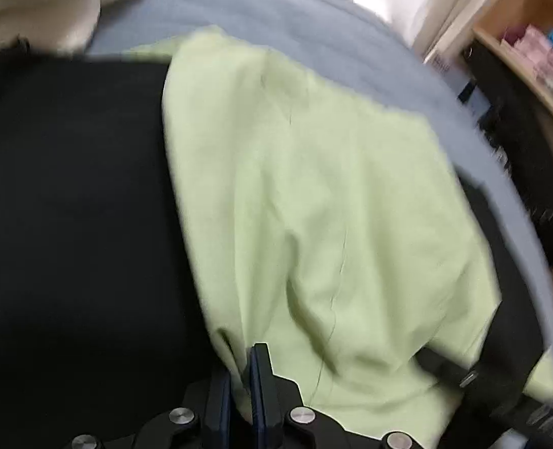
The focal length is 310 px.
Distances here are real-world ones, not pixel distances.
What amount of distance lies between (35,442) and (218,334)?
0.263 ft

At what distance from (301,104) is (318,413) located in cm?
19.8

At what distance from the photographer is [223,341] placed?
101 mm

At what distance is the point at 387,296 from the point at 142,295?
12.5cm

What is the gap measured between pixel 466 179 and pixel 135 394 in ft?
1.368

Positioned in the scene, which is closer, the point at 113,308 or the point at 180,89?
the point at 113,308

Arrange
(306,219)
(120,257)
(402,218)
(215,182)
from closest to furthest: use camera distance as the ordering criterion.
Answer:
(120,257) → (215,182) → (306,219) → (402,218)

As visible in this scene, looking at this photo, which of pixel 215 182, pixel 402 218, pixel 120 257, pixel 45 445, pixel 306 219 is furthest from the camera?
pixel 402 218

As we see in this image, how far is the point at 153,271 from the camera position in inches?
4.49

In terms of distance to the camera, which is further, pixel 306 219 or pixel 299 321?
pixel 306 219

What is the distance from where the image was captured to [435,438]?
12.3 cm

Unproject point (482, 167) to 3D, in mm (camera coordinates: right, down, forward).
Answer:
(353, -112, 443)

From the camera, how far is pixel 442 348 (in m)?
0.160

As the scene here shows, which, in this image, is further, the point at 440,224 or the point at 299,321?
the point at 440,224

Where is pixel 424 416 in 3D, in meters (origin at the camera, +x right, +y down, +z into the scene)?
(0.083, 0.096, 0.128)

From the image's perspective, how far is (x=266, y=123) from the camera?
0.178 metres

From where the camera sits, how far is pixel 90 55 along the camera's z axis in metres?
0.186

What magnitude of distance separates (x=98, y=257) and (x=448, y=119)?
57.7cm

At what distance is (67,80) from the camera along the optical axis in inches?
5.76

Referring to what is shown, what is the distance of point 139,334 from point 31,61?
7.76 inches

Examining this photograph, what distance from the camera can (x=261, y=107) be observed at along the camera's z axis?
0.181 m

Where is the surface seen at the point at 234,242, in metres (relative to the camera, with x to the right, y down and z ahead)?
(-0.017, 0.007, 0.125)

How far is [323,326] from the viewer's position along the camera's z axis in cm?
13.2
